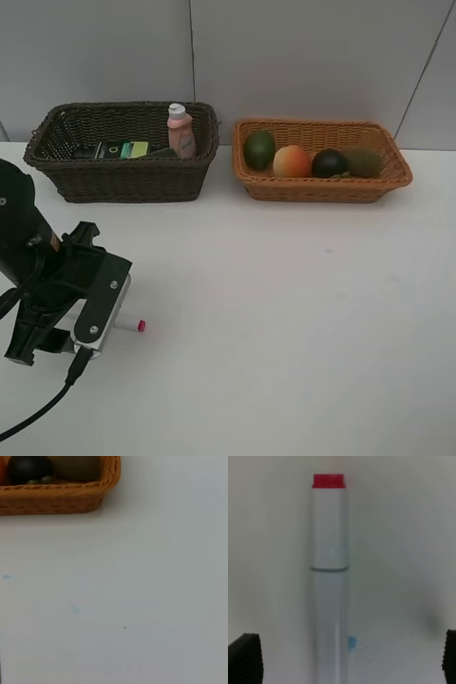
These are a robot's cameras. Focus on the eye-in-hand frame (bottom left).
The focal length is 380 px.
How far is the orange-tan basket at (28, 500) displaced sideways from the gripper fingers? Something like 4.8 inches left.
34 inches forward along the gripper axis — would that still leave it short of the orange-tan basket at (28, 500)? No
